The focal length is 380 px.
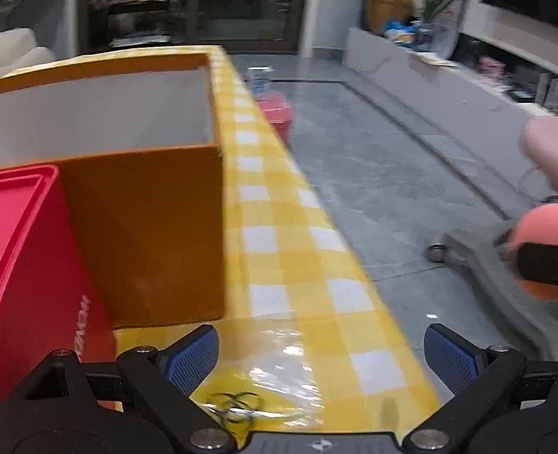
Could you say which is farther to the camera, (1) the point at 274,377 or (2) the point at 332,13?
(2) the point at 332,13

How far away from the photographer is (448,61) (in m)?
1.694

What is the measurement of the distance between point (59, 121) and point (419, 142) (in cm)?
142.5

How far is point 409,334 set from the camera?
704 millimetres

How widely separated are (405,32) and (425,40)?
0.146 meters

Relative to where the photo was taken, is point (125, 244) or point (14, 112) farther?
point (14, 112)

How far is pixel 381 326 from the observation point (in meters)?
0.226

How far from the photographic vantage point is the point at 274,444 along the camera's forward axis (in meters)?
0.057

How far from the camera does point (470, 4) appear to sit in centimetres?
151.6

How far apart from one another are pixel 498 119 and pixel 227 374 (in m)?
1.506

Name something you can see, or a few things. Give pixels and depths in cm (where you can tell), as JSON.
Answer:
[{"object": "yellow checked table", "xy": [289, 257], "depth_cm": 27.2}, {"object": "clear plastic bag", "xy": [264, 382]}, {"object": "open orange cardboard box", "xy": [144, 227], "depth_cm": 17.0}]

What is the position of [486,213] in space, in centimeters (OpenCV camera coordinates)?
(67.0, -5.0, 108.4)

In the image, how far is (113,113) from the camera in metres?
0.323

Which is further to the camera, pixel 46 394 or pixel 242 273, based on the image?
pixel 242 273

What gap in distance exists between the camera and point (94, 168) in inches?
5.71

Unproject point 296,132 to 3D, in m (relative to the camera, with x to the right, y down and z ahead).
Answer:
(0.063, -0.365, 1.424)

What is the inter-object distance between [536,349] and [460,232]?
340mm

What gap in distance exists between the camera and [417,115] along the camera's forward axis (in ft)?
5.762
